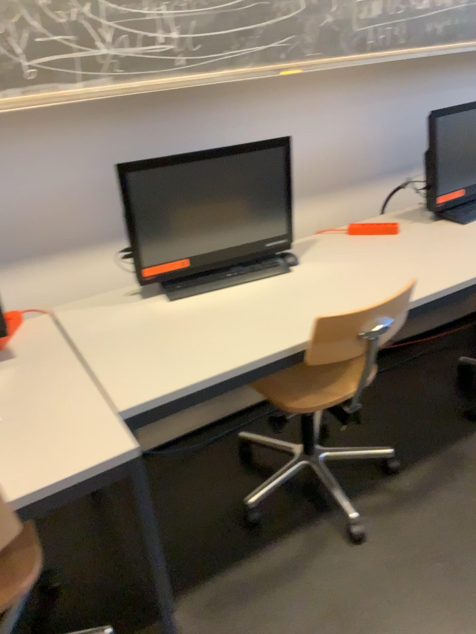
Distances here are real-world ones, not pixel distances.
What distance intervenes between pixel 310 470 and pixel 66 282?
1132 mm

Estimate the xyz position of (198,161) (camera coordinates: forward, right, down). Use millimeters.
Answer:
(1650, -120, -464)

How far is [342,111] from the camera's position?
7.57 feet

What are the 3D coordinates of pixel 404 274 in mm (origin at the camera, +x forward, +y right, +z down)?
(1733, 546, -115)

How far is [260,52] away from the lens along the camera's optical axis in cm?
176

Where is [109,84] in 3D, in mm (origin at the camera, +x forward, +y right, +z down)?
(1562, -376, -665)

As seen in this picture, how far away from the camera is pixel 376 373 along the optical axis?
2.50 m

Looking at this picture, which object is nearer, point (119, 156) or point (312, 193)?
point (119, 156)

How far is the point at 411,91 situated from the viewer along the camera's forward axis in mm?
2451

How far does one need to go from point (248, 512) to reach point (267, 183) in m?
1.13

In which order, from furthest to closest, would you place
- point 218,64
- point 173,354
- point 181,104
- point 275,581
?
point 181,104 > point 218,64 > point 275,581 > point 173,354

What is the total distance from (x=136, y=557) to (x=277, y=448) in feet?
2.12

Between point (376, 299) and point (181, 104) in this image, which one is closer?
point (376, 299)

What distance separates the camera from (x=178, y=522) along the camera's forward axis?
1.82 meters

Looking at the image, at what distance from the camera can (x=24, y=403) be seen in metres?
1.26

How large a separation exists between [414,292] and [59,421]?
1.03 meters

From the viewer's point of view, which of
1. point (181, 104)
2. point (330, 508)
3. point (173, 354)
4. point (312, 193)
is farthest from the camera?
point (312, 193)

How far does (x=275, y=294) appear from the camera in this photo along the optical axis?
5.57ft

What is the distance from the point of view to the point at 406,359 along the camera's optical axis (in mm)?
2592

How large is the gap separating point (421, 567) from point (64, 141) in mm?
1764

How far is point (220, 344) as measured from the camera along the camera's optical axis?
1430 mm

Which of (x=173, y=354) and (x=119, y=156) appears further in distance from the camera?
(x=119, y=156)

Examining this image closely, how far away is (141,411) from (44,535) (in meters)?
0.86
